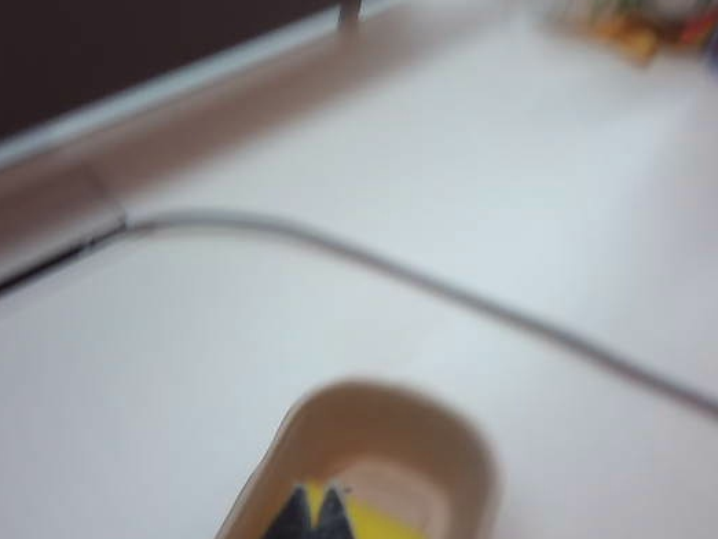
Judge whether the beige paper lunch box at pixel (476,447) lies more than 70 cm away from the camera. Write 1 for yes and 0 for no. 0
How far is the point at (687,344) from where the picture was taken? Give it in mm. About 398 mm
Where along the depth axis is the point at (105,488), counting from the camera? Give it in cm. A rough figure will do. About 34 cm
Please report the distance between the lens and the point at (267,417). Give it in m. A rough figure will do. About 0.37 m
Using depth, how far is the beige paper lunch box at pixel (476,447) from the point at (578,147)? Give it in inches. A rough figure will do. About 12 in
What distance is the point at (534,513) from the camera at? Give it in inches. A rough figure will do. About 13 in
